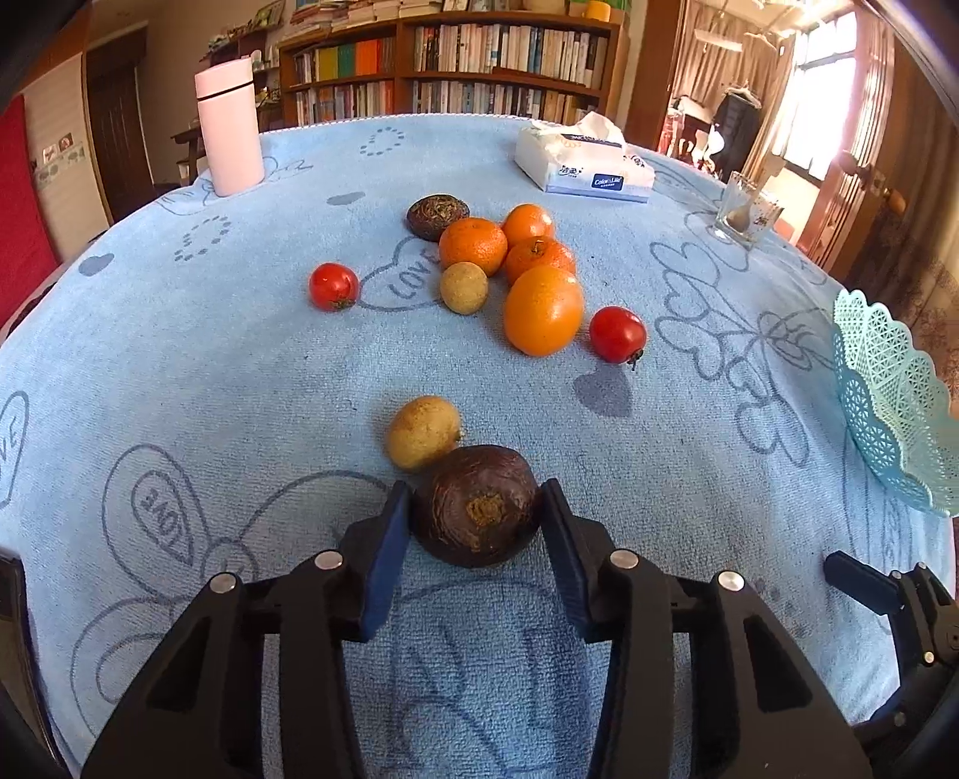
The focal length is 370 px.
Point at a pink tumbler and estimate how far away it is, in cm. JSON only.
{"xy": [225, 158], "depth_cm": 26.1}
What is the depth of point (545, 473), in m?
0.138
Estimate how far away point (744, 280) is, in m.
0.253
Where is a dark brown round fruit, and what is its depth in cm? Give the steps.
Pixel: (474, 518)
Opposite edges: (416, 506), (531, 506)
Apparent size = 531 − 416 = 115 px
Actual size ≈ 3.5 cm
Depth = focal length × actual size ÷ apparent size = 370 × 3.5 ÷ 115 = 11.3 cm
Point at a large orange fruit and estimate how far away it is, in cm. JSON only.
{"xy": [544, 301], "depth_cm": 15.6}
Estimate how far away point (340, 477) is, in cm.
12.8
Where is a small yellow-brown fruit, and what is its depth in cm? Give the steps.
Pixel: (464, 285)
Opposite edges: (440, 288), (488, 288)
Apparent size = 488 − 440 = 48 px
Actual size ≈ 2.4 cm
Depth = focal length × actual size ÷ apparent size = 370 × 2.4 ÷ 48 = 18.5 cm
